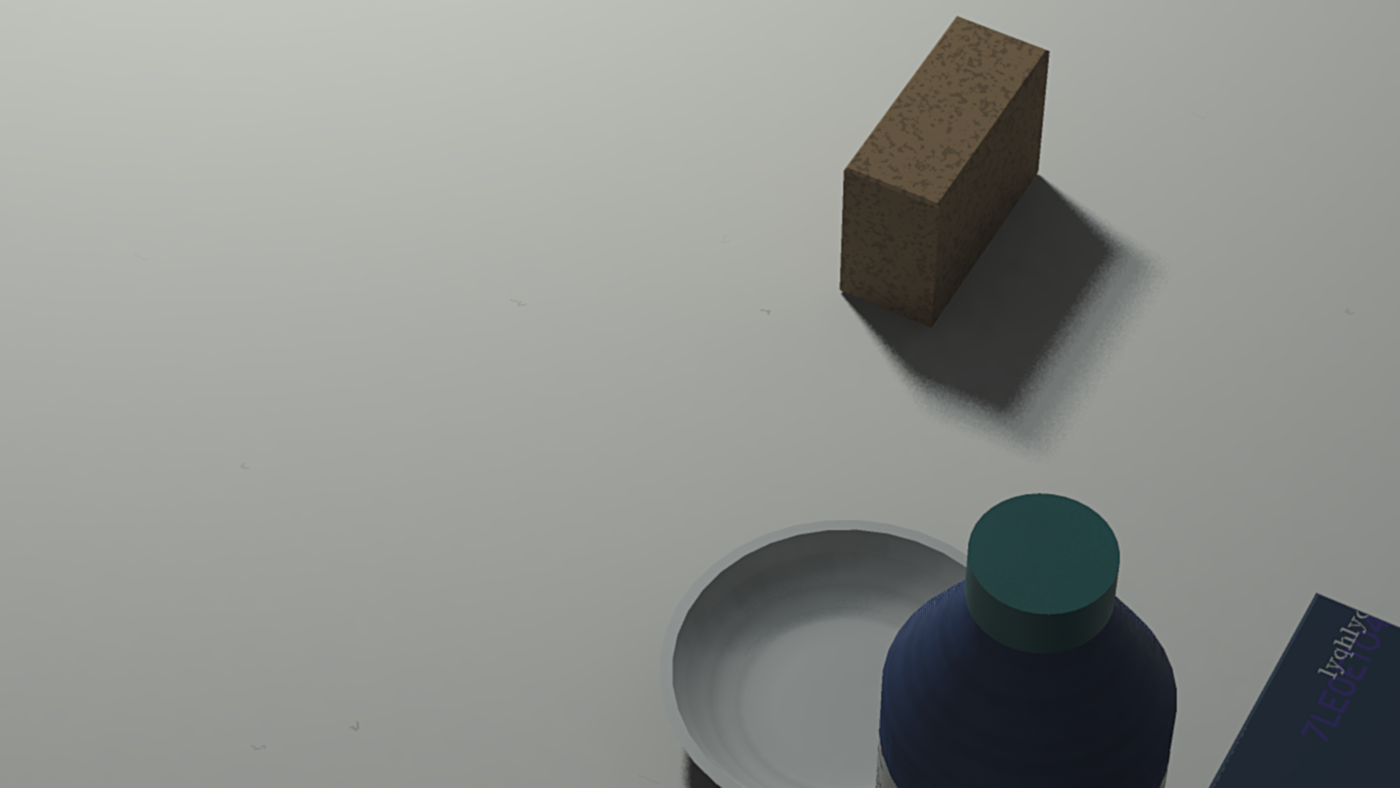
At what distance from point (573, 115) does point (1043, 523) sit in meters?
0.321

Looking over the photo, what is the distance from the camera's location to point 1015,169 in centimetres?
98.3

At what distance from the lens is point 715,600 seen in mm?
895

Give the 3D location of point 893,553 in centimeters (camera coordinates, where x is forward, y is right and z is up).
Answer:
(90.4, 4.7, -3.9)

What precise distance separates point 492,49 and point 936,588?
0.751 ft

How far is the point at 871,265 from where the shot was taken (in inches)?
37.92

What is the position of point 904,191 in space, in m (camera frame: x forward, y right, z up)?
(0.936, 0.052, 0.051)

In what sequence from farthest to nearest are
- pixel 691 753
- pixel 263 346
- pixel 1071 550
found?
1. pixel 263 346
2. pixel 691 753
3. pixel 1071 550

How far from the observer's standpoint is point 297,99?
1.025 metres

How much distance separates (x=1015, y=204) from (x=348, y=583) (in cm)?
21.3

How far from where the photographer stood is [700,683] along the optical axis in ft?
2.903

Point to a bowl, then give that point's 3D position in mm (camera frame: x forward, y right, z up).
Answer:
(796,651), at (898, 23, -62)

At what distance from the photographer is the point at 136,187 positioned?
3.293 ft

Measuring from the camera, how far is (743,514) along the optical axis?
0.930 metres

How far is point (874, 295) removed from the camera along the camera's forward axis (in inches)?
38.24

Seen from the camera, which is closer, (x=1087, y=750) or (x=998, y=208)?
(x=1087, y=750)

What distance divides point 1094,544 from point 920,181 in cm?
22.5

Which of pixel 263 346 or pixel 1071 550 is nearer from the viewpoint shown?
pixel 1071 550
